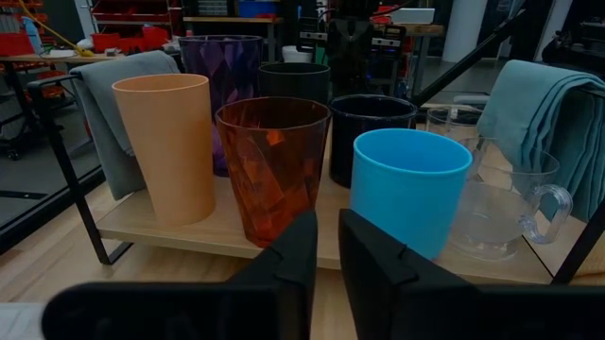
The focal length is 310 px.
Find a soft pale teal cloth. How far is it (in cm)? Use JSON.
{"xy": [543, 116], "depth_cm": 25.8}
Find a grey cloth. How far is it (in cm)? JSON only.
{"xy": [99, 75], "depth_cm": 27.3}
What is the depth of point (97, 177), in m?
0.457
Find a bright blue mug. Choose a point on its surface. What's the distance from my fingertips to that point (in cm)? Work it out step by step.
Where the fingertips would meet: pixel (332, 226), depth ≈ 11.0 cm
Bright blue mug: pixel (410, 161), depth ≈ 28.0 cm
Forward = object depth − fingertip depth = 28.0 − 11.0 = 17.0 cm
Right of the fingertips ≈ 8.7 cm
Down from the fingertips ≈ -2.9 cm
Distance = √(forward² + right² + down²) = √(17.0² + 8.7² + (-2.9)²) = 19.3 cm
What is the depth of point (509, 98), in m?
0.311
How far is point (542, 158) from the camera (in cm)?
26.9
